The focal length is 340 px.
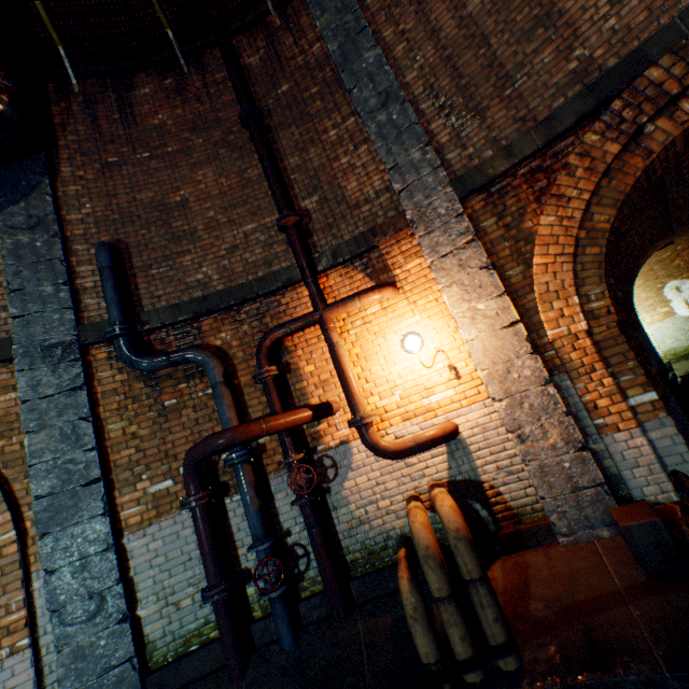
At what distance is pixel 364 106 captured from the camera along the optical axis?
16.8 ft

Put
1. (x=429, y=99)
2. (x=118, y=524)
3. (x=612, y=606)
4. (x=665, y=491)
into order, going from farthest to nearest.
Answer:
(x=429, y=99), (x=118, y=524), (x=665, y=491), (x=612, y=606)

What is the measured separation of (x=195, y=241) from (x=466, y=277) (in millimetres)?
4130

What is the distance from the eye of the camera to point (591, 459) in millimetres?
3670

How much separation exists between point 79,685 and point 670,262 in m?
20.1

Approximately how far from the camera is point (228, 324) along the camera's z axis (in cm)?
511

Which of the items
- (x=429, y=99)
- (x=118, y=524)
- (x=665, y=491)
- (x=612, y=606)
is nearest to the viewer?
(x=612, y=606)

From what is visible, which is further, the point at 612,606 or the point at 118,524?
the point at 118,524

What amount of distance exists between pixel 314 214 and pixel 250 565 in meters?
4.95

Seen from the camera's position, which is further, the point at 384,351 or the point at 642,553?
the point at 384,351

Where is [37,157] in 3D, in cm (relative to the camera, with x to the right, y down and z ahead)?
(-467, -284, 523)

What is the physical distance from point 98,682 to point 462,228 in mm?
6447

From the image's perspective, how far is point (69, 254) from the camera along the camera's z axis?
16.6ft

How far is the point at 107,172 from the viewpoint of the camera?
5.62m

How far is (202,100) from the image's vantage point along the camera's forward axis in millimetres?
6125

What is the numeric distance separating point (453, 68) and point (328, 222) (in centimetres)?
266

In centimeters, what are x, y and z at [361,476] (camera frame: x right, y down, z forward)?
(22, 174, 454)

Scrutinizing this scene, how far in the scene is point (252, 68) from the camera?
241 inches

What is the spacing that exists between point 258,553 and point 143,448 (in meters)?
2.01

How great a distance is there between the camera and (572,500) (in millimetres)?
3711

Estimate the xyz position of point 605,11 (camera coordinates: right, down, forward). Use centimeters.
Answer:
(284, -362, 375)

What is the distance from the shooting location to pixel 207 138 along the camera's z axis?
5.94 meters

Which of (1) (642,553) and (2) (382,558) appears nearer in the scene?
(1) (642,553)
